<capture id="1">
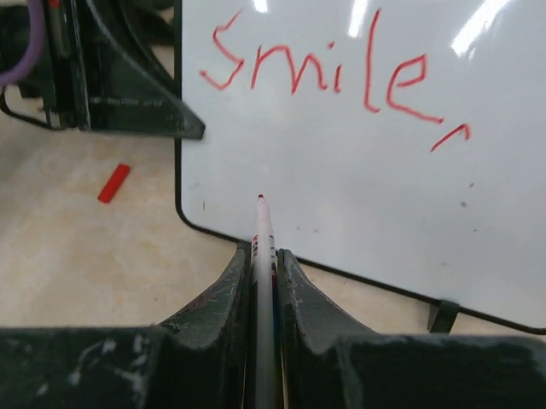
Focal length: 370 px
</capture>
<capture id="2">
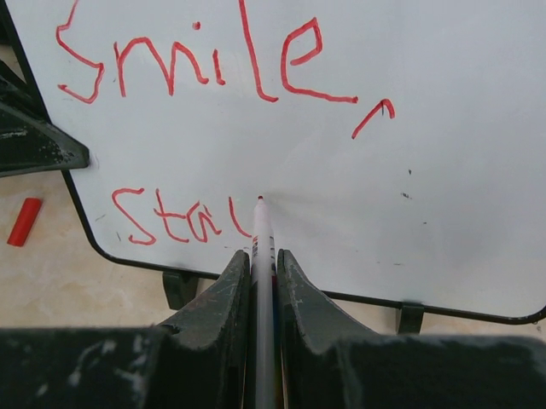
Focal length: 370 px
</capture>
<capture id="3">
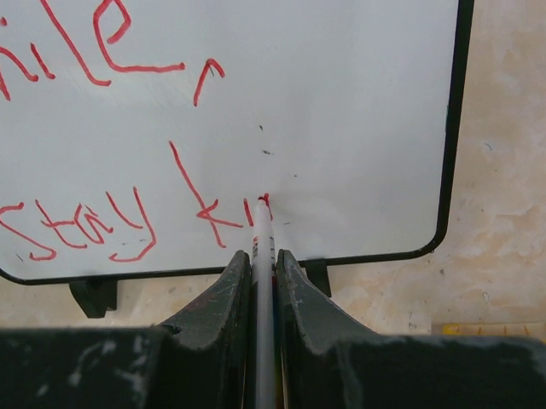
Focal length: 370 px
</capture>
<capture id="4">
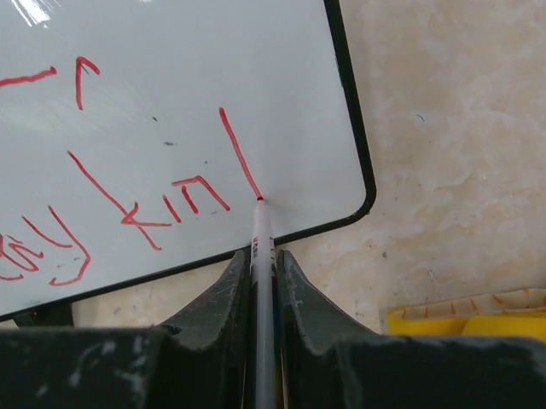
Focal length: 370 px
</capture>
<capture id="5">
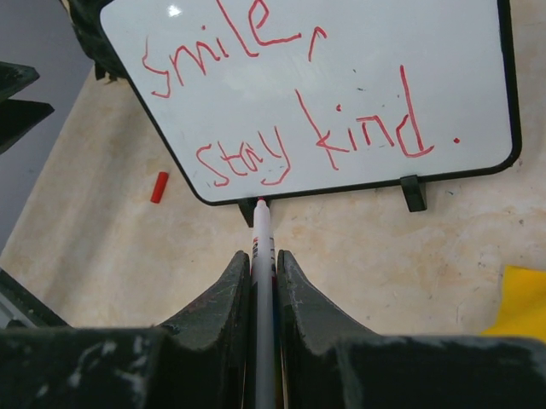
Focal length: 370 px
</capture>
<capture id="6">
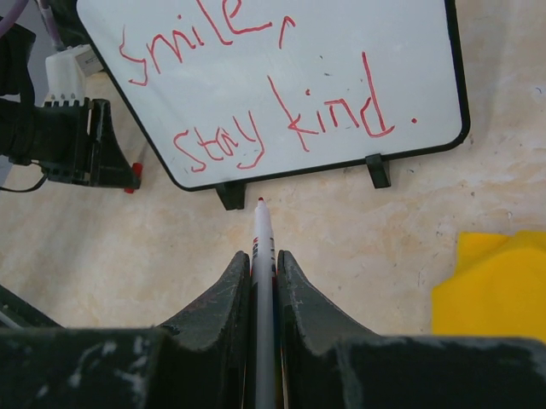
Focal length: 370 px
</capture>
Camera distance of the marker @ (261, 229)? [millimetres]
roughly 156 millimetres
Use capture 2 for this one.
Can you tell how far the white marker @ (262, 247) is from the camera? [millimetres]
roughly 151 millimetres
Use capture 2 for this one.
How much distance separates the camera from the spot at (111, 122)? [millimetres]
roughly 208 millimetres
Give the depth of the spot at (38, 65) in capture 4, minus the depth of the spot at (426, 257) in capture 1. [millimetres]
-99 millimetres
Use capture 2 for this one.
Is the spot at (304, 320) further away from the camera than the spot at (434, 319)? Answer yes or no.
no
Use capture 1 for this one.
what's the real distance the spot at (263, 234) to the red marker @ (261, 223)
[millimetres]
roughly 13 millimetres
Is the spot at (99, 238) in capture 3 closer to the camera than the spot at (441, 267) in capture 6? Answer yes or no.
yes
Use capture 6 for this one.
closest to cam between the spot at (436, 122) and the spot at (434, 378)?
the spot at (434, 378)
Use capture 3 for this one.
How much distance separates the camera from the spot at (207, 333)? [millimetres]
roughly 71 millimetres
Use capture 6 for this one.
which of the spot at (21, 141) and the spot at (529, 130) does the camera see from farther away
the spot at (21, 141)
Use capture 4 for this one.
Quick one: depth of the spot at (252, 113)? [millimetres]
roughly 173 millimetres
